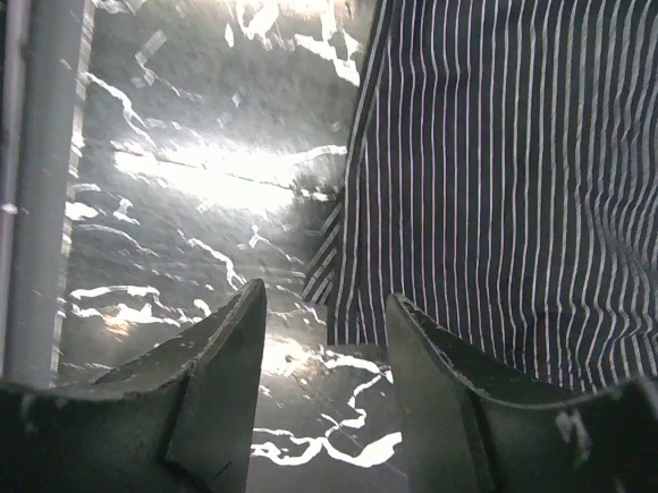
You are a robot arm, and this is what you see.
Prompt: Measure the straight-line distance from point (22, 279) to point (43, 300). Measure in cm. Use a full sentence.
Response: Point (22, 279) and point (43, 300) are 1.5 cm apart.

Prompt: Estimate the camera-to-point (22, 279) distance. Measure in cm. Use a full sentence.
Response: The z-distance from the camera to point (22, 279) is 22.2 cm.

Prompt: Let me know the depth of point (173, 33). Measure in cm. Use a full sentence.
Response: In this image, the depth of point (173, 33) is roughly 19.4 cm.

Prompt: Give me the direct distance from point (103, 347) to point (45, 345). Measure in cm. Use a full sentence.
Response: The real-world distance between point (103, 347) and point (45, 345) is approximately 3.2 cm.

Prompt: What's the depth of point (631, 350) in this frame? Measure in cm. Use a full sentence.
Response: The z-distance from the camera to point (631, 350) is 20.7 cm.

